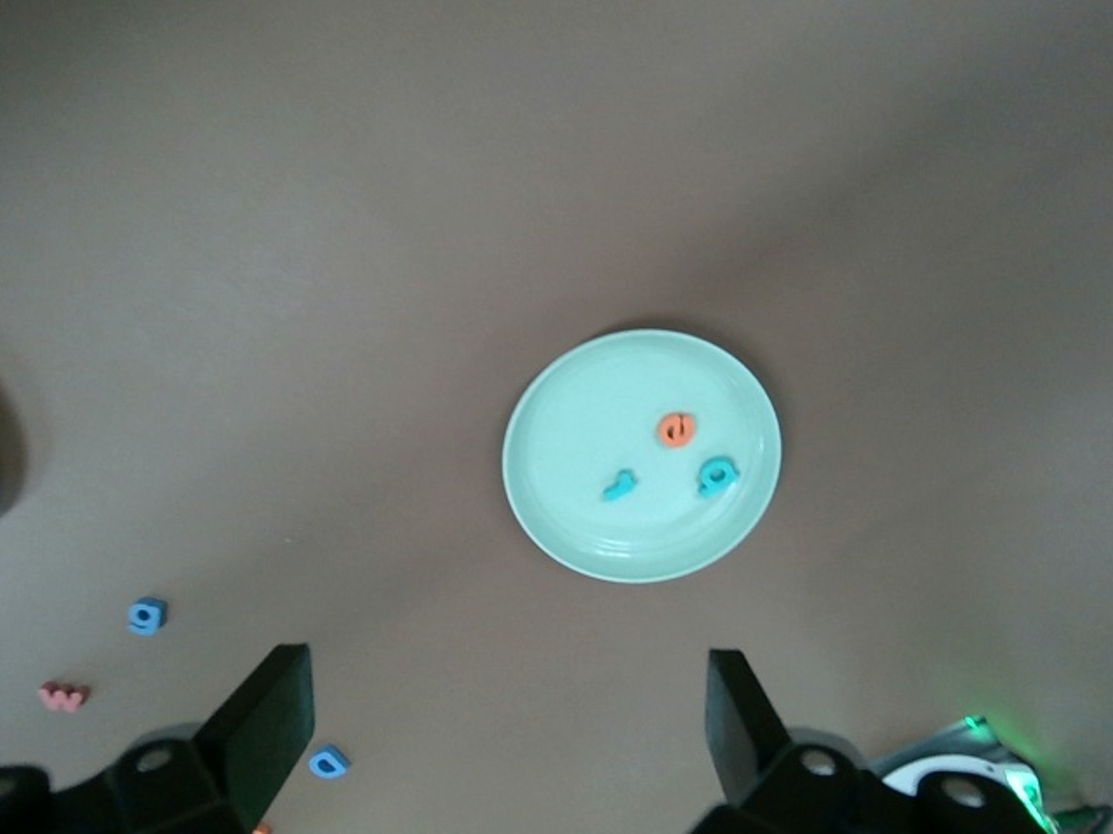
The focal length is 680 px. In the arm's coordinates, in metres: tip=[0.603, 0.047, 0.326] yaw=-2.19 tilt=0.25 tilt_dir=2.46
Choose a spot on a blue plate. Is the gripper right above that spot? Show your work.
Blue plate: pixel (623, 504)
Going straight down, the gripper lands at: (547, 339)
Gap right in the picture ≈ 0.056 m
Gap up in the picture ≈ -0.129 m
Picture right, in the arm's axes = (cos(yaw), sin(yaw)) = (cos(-2.19), sin(-2.19)) = (-0.580, -0.814)
Picture up, in the arm's axes = (-sin(yaw), cos(yaw)) = (0.814, -0.580)
Move = gap right * picture right + gap up * picture up = 0.056 * (-0.580, -0.814) + (-0.129) * (0.814, -0.580) = (-0.137, 0.029) m
Target = tip + move = (0.603, 0.047) + (-0.137, 0.029) = (0.466, 0.076) m
Length of the move = sqrt((-0.137)^2 + 0.029^2) = 0.140 m
Lined up (within 0.02 m)? 0.140 >= 0.02, so no
